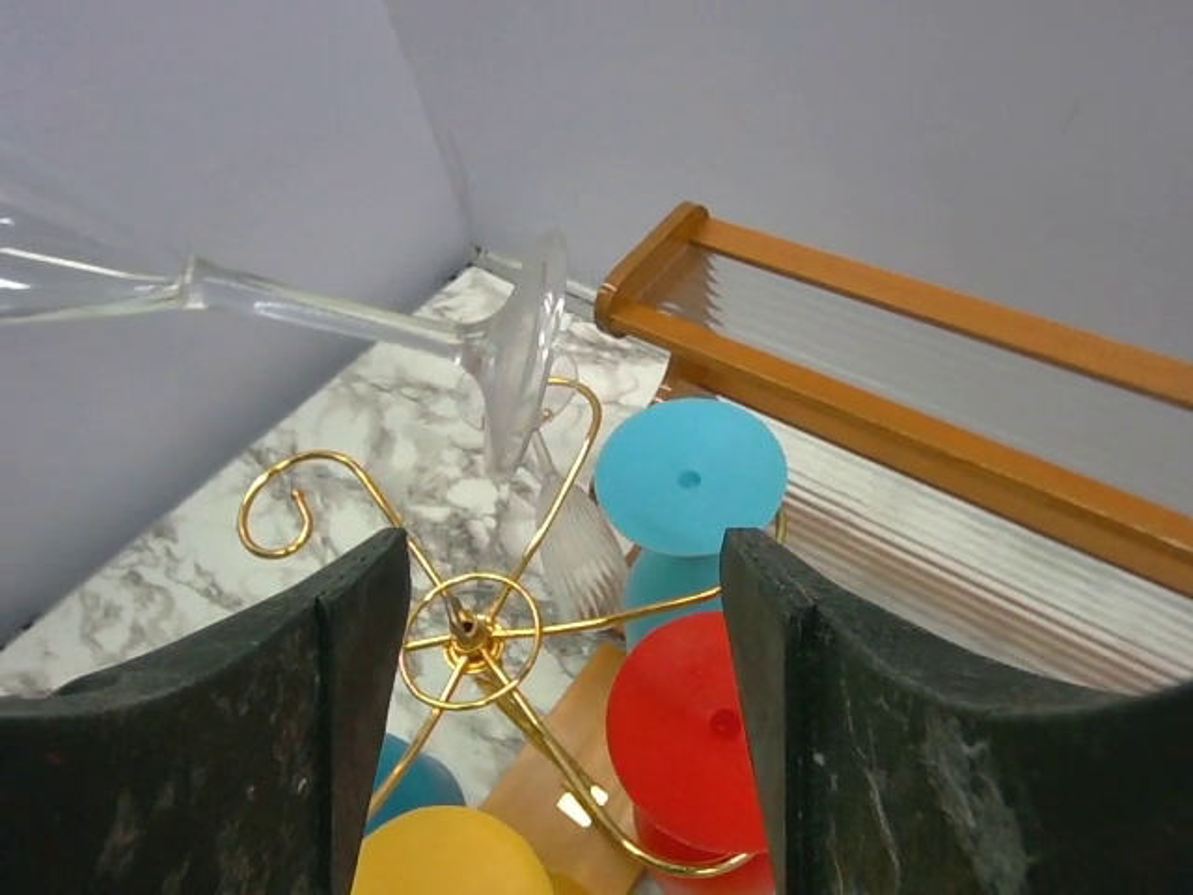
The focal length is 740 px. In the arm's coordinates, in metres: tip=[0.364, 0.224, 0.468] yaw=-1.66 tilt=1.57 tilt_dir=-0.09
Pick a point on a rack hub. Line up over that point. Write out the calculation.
Rack hub: at (470, 634)
Where the gripper would land: (632, 724)
Offset right in the image ≈ -0.062 m
Offset up in the image ≈ 0.045 m
Image right, in the arm's axes = (cos(yaw), sin(yaw)) = (cos(-1.66), sin(-1.66)) = (-0.089, -0.996)
Image up, in the arm's axes = (-sin(yaw), cos(yaw)) = (0.996, -0.089)
Move = offset right × image right + offset up × image up = -0.062 × (-0.089, -0.996) + 0.045 × (0.996, -0.089) = (0.050, 0.058) m
New position = tip + move = (0.364, 0.224) + (0.050, 0.058) = (0.414, 0.282) m
Distance to move = √(0.050² + 0.058²) = 0.077 m
Lined up already (within 0.02 m)? 0.077 ≥ 0.02, so no
